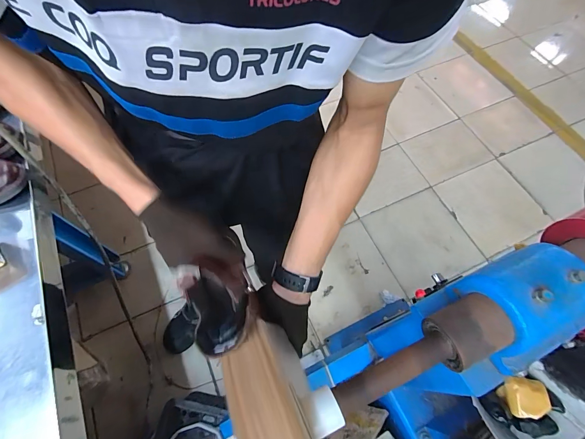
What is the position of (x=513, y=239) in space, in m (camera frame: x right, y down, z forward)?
(0.952, 0.084, 1.316)

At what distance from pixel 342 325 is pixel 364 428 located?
0.411m

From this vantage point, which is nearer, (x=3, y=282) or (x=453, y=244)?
(x=3, y=282)

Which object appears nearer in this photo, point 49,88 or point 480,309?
point 49,88

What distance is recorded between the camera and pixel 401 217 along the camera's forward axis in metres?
1.386

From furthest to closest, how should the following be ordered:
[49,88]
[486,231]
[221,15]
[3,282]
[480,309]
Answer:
[486,231] → [3,282] → [480,309] → [49,88] → [221,15]

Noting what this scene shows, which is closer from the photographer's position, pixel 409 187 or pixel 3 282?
pixel 3 282

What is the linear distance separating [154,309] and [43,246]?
732 millimetres

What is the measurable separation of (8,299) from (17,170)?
226 mm

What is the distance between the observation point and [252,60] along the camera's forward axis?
222mm

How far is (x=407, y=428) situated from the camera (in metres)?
0.743

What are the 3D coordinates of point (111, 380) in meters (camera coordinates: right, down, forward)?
(-0.635, 0.563, 1.070)

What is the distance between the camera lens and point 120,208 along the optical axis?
1343 mm

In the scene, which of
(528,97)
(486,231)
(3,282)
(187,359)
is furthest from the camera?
(528,97)

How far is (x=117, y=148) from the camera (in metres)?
0.340

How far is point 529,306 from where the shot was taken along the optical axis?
1.217 feet

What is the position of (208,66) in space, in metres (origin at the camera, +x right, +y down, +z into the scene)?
(-0.059, -0.108, 0.216)

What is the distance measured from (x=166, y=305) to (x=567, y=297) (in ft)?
3.900

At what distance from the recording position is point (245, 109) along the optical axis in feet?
0.987

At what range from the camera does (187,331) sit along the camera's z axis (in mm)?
1075

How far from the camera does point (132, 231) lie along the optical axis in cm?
134.6

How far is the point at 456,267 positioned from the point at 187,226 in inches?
47.81

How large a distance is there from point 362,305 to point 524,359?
0.815m
